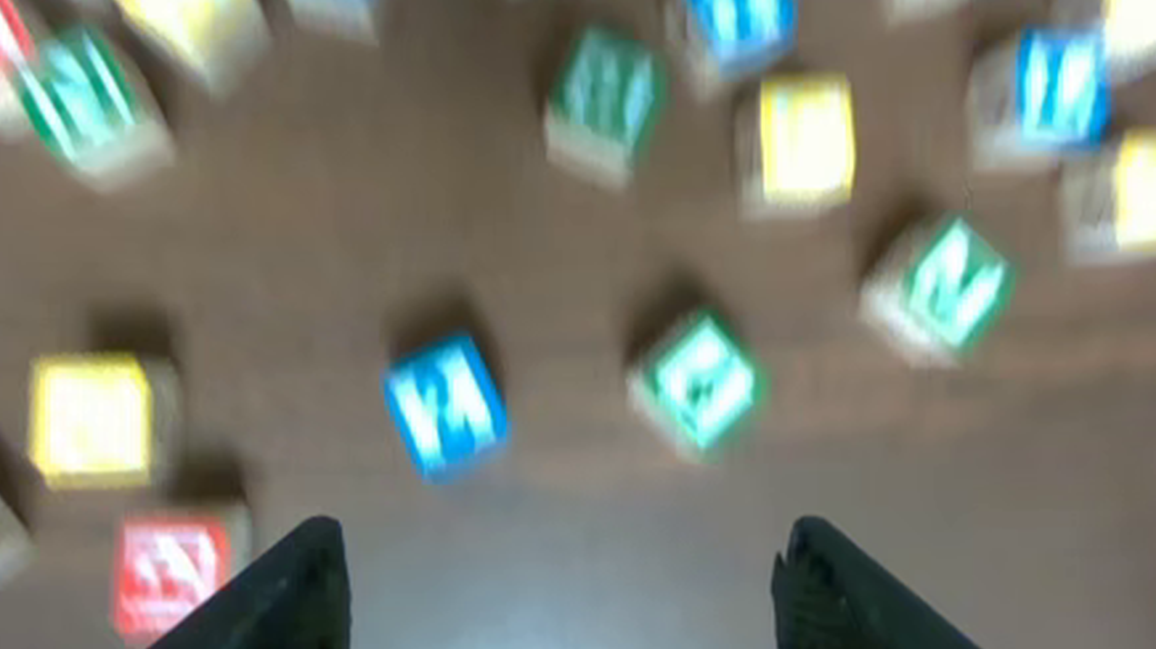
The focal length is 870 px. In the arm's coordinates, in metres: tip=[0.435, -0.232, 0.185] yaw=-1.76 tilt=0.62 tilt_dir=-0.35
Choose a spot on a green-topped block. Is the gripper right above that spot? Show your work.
Green-topped block: at (605, 107)
Spot straight below the gripper: (484, 456)
Offset right in the image ≈ 0.032 m
Offset up in the image ≈ 0.107 m
Image right, in the arm's axes = (cos(yaw), sin(yaw)) = (cos(-1.76), sin(-1.76)) = (-0.188, -0.982)
Image up, in the arm's axes = (-sin(yaw), cos(yaw)) = (0.982, -0.188)
Move = offset right · image right + offset up · image up = 0.032 · (-0.188, -0.982) + 0.107 · (0.982, -0.188) = (0.099, -0.052) m
New position = tip + move = (0.435, -0.232) + (0.099, -0.052) = (0.534, -0.284) m
Length of the move = √(0.099² + (-0.052)²) = 0.112 m
Lined up (within 0.02 m)? 0.112 ≥ 0.02, so no
